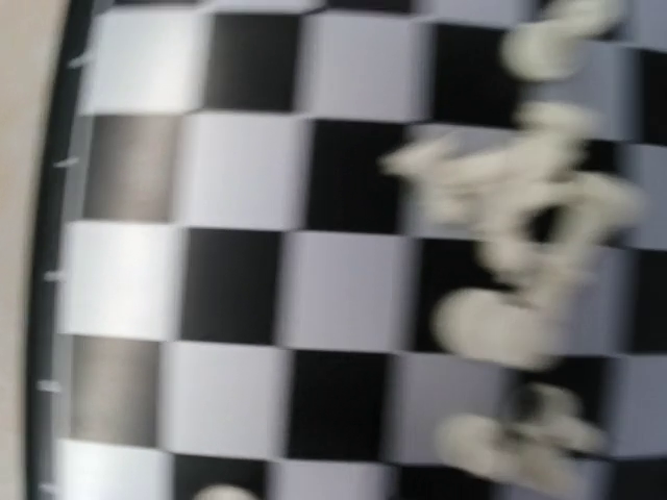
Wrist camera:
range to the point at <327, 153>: 14.3 cm.
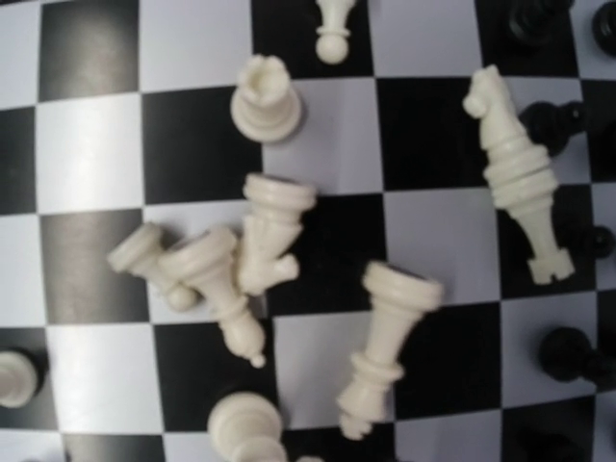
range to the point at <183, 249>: 11.1 cm.
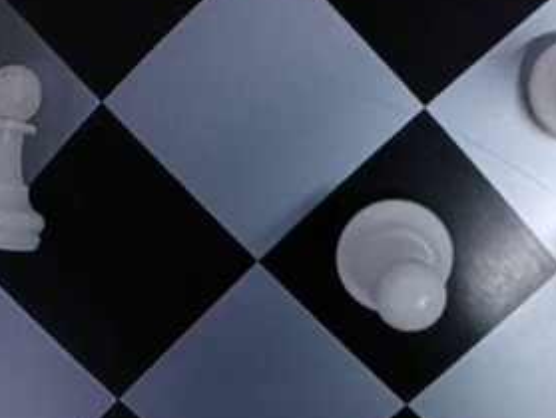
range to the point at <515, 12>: 9.1 cm.
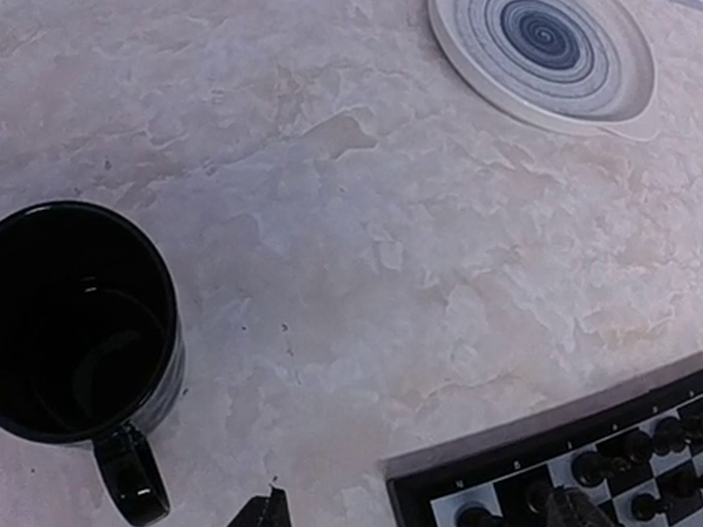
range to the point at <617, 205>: 36.6 cm.
